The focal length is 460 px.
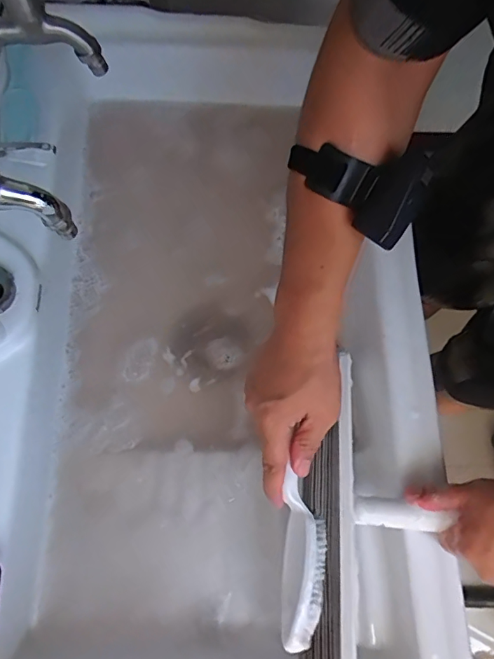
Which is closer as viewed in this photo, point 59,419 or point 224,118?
point 59,419

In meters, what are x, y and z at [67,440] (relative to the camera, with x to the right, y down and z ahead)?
(-0.211, 0.129, 0.530)

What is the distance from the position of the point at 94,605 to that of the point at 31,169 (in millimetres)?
541

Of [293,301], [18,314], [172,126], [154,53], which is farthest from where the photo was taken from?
[172,126]

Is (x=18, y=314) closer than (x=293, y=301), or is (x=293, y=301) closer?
(x=293, y=301)

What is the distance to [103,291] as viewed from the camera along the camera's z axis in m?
0.59

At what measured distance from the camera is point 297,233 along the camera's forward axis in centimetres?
39.6

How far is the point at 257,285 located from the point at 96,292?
20.8cm

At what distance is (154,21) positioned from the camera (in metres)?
0.61

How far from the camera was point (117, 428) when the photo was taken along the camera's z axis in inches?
21.06

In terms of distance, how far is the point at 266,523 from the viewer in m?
0.52

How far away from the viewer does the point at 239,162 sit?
2.175 ft

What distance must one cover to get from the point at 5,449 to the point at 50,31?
0.39 metres

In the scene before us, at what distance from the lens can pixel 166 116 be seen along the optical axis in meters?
0.67

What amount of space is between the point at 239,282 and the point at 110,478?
0.948ft

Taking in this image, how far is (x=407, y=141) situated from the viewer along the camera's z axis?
1.247ft

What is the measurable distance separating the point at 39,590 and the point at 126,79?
0.64 meters

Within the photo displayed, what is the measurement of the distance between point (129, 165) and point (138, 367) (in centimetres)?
30.0

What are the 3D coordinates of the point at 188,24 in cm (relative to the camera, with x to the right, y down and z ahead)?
(-8.1, -41.4, 61.8)

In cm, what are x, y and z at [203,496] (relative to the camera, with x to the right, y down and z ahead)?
(-5.2, 19.4, 53.9)

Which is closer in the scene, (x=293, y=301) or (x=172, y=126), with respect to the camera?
(x=293, y=301)

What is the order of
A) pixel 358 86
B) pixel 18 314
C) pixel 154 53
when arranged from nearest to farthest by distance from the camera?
pixel 358 86
pixel 18 314
pixel 154 53

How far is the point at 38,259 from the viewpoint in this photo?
0.55m
